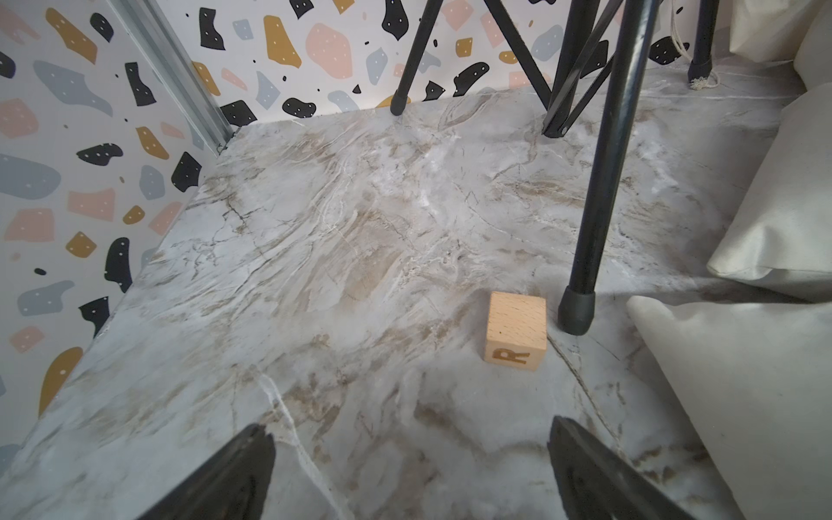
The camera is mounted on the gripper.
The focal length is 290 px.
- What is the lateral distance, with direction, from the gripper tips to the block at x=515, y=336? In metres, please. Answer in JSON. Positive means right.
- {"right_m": 0.054}
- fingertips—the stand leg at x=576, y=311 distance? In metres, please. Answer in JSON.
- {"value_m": 0.117}
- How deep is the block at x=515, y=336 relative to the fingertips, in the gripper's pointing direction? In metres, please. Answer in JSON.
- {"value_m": 0.058}
